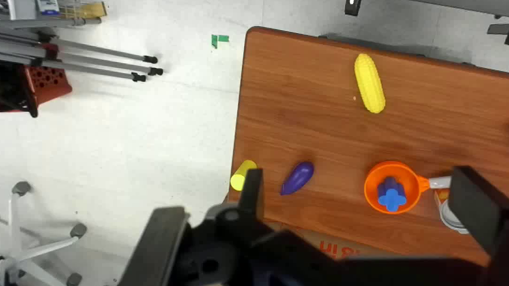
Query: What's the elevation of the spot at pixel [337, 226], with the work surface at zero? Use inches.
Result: 0.0 in
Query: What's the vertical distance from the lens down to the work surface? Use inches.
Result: 22.1 in
